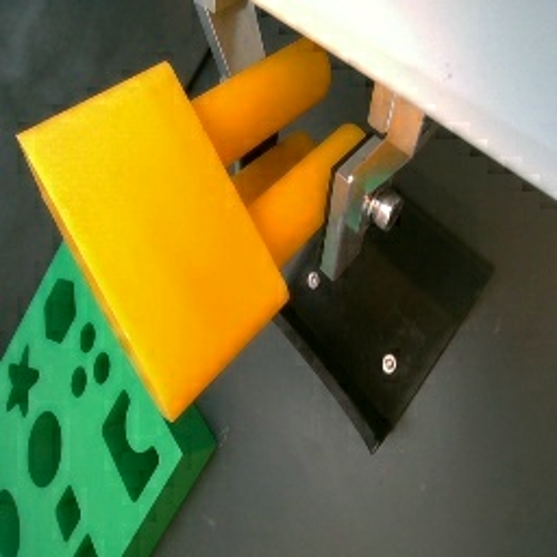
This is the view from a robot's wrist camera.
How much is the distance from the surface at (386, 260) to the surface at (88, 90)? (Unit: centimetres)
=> Somewhere around 32.7 cm.
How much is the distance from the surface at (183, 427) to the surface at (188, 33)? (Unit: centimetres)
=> Somewhere around 30.3 cm.
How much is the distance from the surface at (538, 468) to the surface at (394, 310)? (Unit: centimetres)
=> Somewhere around 11.1 cm.
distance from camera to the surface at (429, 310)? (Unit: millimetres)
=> I'd estimate 241 mm.
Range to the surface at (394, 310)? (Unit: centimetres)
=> 25.1 cm.
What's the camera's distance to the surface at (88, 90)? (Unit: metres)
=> About 0.355 m.
